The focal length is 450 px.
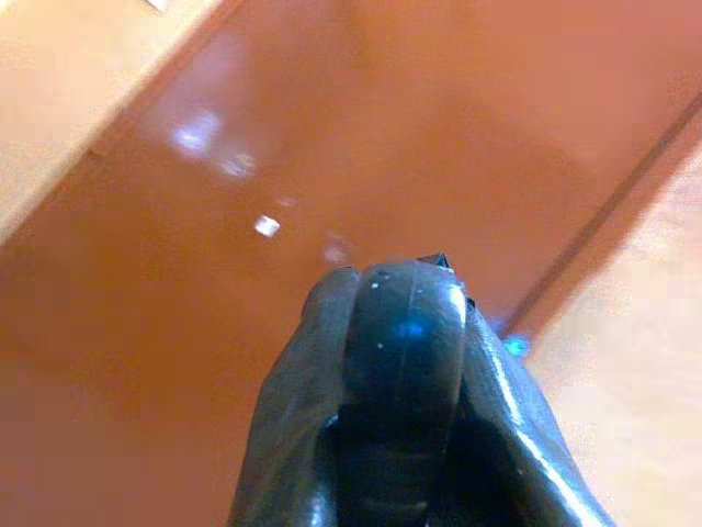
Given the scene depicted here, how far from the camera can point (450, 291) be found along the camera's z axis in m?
0.065

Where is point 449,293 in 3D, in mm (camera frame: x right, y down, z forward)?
(14, 5, 64)

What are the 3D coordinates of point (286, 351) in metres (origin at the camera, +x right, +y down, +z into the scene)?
(-0.011, 0.015, 0.073)

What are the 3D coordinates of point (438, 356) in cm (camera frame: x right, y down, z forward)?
(1.1, 1.3, 5.9)

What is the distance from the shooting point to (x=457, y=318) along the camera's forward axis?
0.063 meters

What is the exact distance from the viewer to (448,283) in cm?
6.6

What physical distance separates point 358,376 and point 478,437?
0.057 feet

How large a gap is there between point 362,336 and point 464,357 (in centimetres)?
1.6

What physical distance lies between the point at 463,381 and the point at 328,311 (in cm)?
2.4

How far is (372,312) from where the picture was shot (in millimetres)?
62

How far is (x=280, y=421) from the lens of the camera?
0.203 feet

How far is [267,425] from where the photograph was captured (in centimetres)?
6.3

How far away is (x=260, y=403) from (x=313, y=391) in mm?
11

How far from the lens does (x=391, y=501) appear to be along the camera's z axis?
6.1cm

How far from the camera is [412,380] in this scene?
0.058 metres

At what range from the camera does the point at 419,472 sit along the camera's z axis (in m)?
0.060
